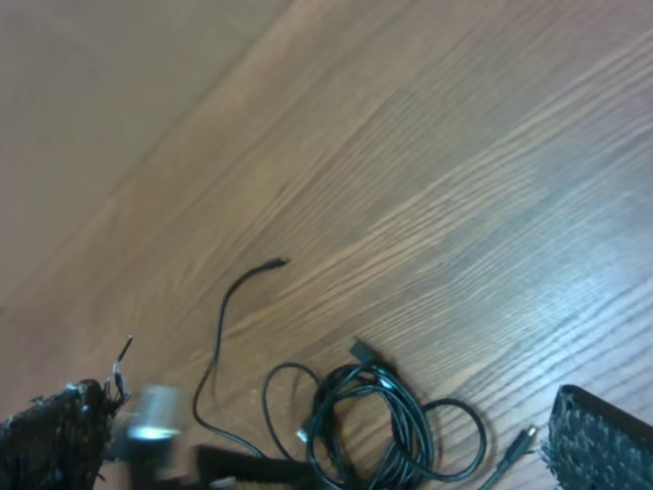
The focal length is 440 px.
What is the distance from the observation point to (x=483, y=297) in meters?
0.368

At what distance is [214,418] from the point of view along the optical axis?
1.713ft

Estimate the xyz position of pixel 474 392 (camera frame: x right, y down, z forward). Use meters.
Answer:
(0.120, 0.120, 0.356)

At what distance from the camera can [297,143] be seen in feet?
1.774

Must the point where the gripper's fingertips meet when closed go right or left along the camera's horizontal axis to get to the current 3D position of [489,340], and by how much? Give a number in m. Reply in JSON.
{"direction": "right", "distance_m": 0.131}

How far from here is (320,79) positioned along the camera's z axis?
0.541 metres

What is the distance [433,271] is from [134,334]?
1.548ft

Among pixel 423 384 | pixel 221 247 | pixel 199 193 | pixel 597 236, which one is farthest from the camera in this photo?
pixel 199 193

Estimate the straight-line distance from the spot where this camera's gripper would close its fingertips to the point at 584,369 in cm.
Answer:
29.1

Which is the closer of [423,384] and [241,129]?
[423,384]

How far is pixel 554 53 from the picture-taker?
1.233 feet

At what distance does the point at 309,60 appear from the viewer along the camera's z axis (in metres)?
0.561

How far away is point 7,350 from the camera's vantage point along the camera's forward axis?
3.006ft

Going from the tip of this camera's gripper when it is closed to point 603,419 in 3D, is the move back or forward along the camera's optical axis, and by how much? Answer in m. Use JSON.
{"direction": "back", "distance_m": 0.020}

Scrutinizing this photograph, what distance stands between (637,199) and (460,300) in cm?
15.3

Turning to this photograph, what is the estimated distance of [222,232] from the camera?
0.587 meters

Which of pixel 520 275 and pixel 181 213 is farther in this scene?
pixel 181 213

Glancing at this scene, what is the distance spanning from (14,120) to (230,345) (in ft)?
1.492

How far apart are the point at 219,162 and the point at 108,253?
0.944 feet

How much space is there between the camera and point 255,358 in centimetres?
50.5

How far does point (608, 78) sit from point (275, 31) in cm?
43.5

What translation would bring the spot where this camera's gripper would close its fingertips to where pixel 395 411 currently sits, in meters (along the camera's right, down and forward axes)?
(0.058, 0.111, 0.288)

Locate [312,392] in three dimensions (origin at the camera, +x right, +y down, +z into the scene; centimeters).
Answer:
(-1.4, 15.0, 44.9)

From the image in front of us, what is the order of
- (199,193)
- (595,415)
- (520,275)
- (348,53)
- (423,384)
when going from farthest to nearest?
(199,193) > (348,53) > (423,384) > (520,275) > (595,415)

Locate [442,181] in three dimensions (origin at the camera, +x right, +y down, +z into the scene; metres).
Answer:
(0.110, -0.060, 0.413)

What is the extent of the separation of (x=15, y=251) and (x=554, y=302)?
91.5 cm

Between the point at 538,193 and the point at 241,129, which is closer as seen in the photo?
the point at 538,193
